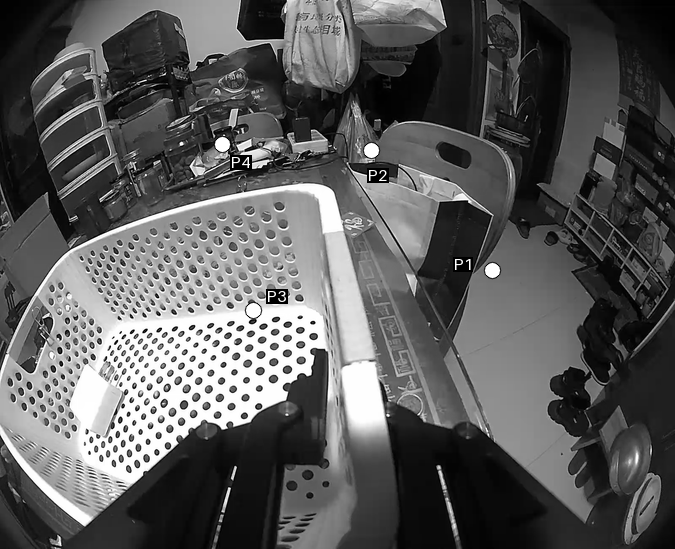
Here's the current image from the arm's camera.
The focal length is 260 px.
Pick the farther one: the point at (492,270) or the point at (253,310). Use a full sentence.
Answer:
Of the point at (492,270) and the point at (253,310), the camera is farther from the point at (492,270).
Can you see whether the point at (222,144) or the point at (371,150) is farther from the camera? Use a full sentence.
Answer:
Between the point at (222,144) and the point at (371,150), the object deeper in the scene is the point at (371,150).
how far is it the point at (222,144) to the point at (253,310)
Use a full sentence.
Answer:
The straight-line distance between the point at (222,144) and the point at (253,310) is 25.3 in.
